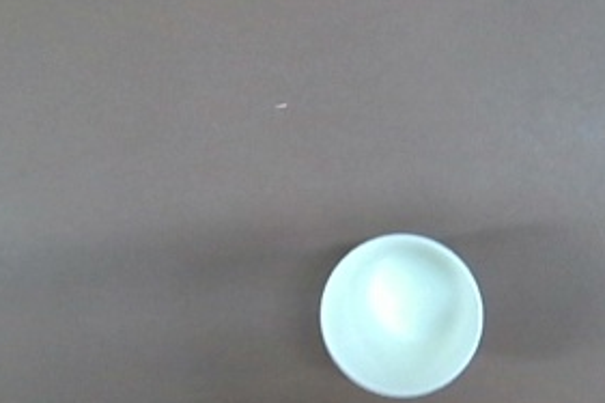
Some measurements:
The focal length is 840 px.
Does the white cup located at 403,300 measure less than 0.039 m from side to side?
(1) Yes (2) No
2
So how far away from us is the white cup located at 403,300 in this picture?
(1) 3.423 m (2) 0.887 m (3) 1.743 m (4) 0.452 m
4
